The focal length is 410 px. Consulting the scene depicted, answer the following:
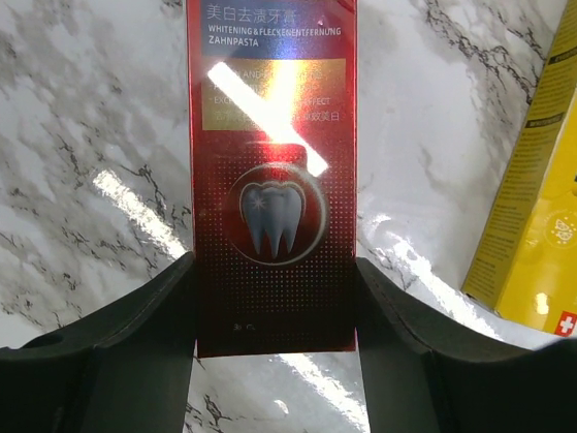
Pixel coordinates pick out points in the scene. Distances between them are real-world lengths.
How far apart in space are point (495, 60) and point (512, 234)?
81mm

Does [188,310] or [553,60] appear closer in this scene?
[188,310]

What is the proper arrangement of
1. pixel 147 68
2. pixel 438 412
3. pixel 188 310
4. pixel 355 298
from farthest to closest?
pixel 147 68
pixel 355 298
pixel 188 310
pixel 438 412

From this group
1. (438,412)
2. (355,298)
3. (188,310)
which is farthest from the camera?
(355,298)

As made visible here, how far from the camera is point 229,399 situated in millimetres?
193

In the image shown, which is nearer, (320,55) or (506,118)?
(320,55)

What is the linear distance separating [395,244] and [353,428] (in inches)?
3.73

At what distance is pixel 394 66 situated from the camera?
7.07 inches

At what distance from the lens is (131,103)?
0.174 m

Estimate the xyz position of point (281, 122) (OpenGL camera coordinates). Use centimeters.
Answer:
(-0.2, 3.0, -12.8)

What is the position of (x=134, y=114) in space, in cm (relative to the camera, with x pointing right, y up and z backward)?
(-6.6, 4.4, -17.4)

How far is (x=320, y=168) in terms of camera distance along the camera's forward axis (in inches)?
5.12

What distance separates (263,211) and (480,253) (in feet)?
0.382

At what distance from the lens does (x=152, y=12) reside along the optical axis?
170mm

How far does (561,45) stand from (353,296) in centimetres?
14.8

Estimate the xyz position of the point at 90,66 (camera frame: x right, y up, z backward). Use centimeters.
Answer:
(-8.3, 6.3, -17.1)

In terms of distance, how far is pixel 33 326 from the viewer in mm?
182

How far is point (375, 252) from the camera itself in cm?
18.9

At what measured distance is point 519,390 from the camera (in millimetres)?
41

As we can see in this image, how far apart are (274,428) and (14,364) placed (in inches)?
6.85

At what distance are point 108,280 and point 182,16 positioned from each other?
0.119 meters

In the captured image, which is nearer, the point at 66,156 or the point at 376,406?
the point at 376,406

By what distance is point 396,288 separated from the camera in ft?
0.352
